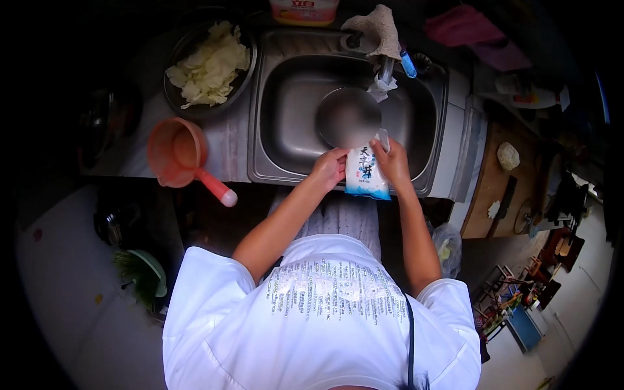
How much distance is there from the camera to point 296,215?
1.239ft

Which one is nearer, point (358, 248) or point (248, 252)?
point (248, 252)

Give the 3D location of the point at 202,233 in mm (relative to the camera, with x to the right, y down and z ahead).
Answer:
(-849, 285, 1333)

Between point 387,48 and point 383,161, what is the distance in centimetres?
23.0

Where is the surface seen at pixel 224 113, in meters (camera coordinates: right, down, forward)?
(-0.228, -0.208, 0.443)

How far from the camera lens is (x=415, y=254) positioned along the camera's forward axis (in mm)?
361

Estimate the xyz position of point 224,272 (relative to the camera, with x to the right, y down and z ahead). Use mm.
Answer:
(-131, 113, 255)

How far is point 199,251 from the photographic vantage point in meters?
0.279

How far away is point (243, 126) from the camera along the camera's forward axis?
46.1 centimetres

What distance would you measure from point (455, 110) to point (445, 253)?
1.690 feet

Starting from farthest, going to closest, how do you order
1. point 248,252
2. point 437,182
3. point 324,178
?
1. point 437,182
2. point 324,178
3. point 248,252

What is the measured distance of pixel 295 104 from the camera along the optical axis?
0.548 m

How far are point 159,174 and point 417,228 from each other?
63.1 centimetres

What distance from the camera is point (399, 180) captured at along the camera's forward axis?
36.4 centimetres

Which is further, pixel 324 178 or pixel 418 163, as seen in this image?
pixel 418 163

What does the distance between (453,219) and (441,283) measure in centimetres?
37.6

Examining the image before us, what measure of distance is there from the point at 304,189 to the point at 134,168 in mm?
623

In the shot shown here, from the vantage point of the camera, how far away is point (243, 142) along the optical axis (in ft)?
1.561

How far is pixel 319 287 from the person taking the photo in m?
0.239

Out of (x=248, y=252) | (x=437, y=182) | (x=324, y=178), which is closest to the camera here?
(x=248, y=252)

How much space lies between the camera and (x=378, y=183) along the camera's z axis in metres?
0.403

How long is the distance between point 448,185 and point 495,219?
1.054 feet
